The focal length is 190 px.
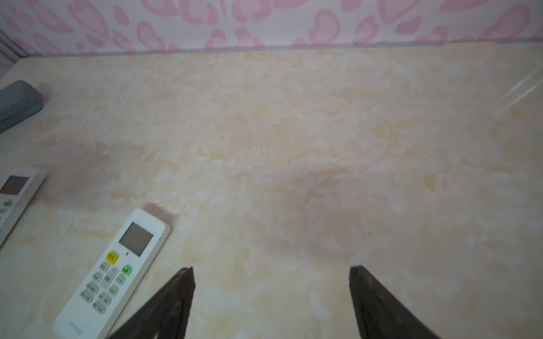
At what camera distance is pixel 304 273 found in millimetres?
203

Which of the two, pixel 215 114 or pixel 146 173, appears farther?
pixel 215 114

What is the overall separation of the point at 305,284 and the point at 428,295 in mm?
118

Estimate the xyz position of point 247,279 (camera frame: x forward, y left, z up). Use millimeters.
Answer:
(206, 25, -111)

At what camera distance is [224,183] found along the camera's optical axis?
0.851 ft

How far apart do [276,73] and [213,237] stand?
0.276m

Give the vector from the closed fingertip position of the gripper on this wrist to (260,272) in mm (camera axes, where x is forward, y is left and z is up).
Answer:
(113, 9, -54)

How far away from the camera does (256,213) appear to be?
236 millimetres

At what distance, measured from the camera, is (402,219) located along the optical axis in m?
0.215

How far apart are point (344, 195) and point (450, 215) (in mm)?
113

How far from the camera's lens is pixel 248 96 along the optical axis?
325 millimetres

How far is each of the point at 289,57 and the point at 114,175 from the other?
1.139 ft

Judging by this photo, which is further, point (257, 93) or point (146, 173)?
point (257, 93)

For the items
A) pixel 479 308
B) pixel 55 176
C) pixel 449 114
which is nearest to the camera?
pixel 479 308

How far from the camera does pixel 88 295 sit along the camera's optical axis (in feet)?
0.677

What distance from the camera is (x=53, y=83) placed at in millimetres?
410

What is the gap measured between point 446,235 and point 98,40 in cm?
73.3

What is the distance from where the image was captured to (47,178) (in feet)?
0.984

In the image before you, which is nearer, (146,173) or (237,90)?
(146,173)

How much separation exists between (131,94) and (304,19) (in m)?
0.355

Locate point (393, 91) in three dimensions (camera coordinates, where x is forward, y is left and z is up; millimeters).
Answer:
(293, -191, 113)

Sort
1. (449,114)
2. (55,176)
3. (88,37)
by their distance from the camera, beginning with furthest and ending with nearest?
(88,37), (55,176), (449,114)

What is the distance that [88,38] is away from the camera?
44.7 cm

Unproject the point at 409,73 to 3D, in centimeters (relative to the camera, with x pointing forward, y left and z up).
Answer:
(30.5, -22.4, 14.5)

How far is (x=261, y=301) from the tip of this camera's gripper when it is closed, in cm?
12.7

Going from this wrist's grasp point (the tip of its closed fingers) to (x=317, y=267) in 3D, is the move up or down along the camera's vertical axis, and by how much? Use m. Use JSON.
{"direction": "down", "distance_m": 0.048}

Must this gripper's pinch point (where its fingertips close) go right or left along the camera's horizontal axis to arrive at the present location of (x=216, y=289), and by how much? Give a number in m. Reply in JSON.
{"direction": "left", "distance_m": 0.057}
